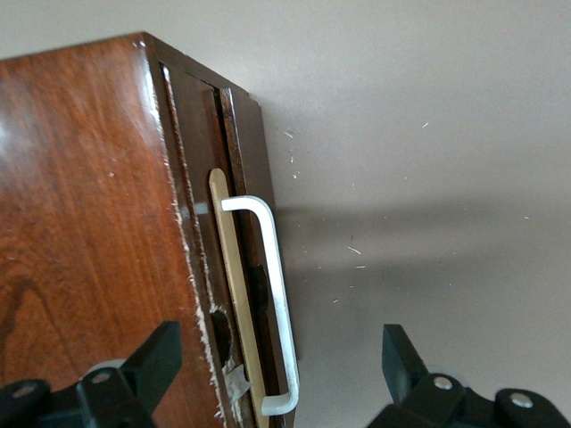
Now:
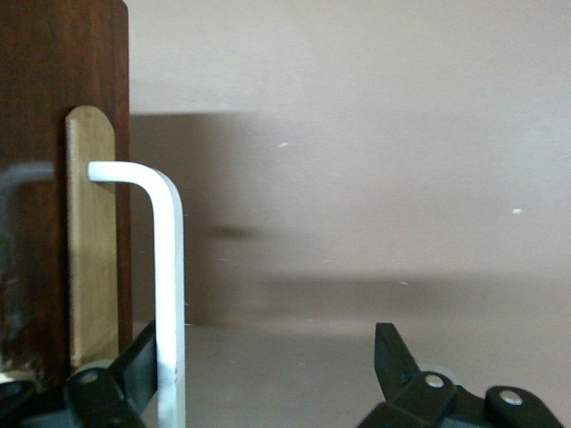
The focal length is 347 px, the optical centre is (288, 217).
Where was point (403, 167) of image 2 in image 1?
[527, 126]
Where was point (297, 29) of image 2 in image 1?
[432, 25]
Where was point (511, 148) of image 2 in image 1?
out of view
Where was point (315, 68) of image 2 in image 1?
[449, 56]
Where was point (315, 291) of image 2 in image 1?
[459, 230]
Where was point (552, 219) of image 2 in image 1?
out of view
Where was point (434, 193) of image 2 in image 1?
[554, 144]
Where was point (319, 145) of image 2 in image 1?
[457, 119]
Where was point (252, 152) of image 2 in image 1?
[402, 131]
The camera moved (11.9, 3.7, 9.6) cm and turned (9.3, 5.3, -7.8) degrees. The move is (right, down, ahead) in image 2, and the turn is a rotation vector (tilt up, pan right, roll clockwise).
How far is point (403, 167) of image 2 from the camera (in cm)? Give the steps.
In image 1: (527, 126)
Lens distortion: small
Corrected for the turn = (527, 126) rotated by (-9.3, -5.3, 7.8) degrees = (484, 216)
Parallax in x = 484 - 403 = 81 px
Pixels from centre = 484 - 288 = 196 px
Depth = (focal length * move right - pixels from centre * move ahead) / parallax = (347 * 11.9 - 196 * 9.6) / 81 = (4129.3 - 1881.6) / 81 = 2247.7 / 81 = 27.7 cm
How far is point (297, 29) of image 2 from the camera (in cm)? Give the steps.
In image 1: (432, 25)
Lens distortion: small
Corrected for the turn = (432, 25) rotated by (-9.3, -5.3, 7.8) degrees = (406, 115)
Parallax in x = 406 - 297 = 109 px
Pixels from centre = 406 - 288 = 118 px
Depth = (focal length * move right - pixels from centre * move ahead) / parallax = (347 * 11.9 - 118 * 9.6) / 109 = (4129.3 - 1132.8) / 109 = 2996.5 / 109 = 27.5 cm
